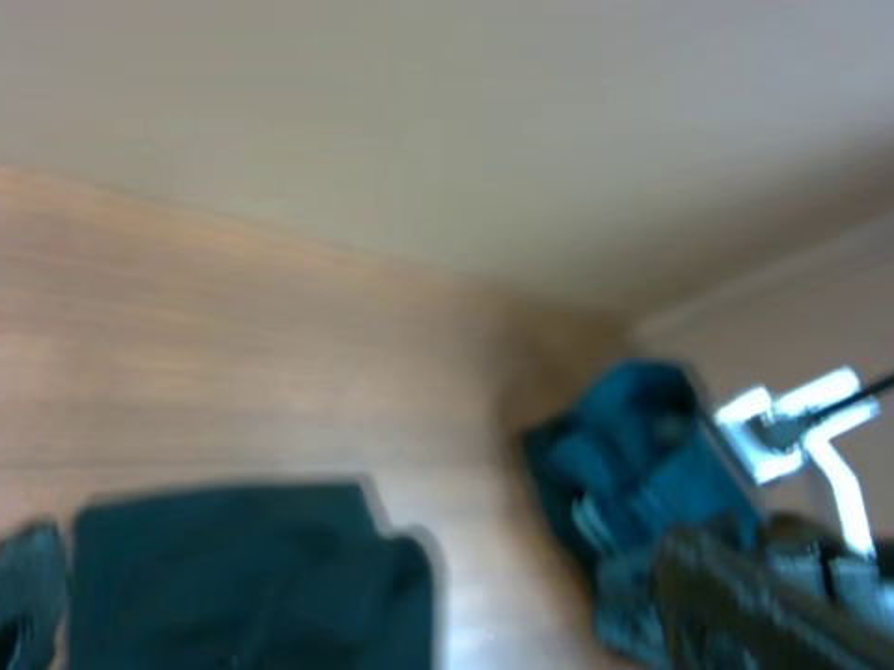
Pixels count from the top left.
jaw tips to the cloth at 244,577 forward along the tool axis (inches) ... 8.1
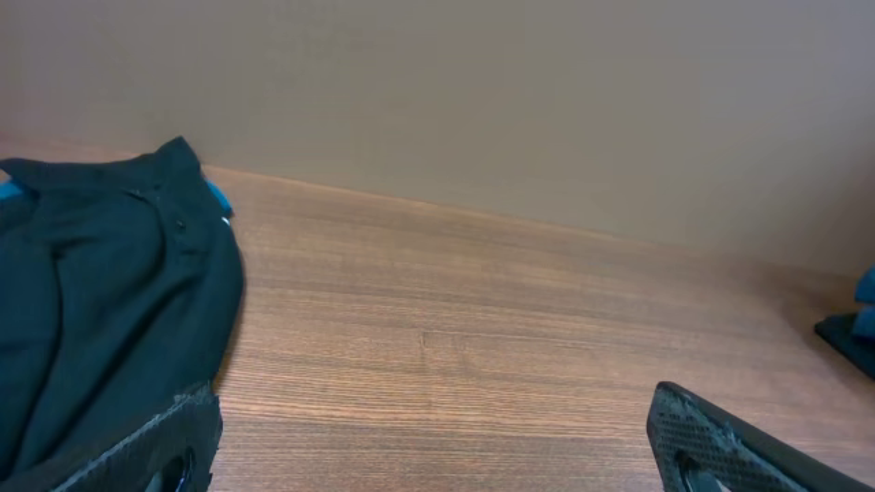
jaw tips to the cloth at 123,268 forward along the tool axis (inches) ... 8.4
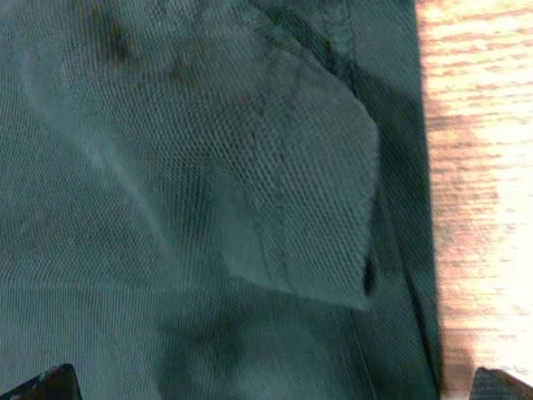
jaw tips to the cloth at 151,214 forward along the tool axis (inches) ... 1.0
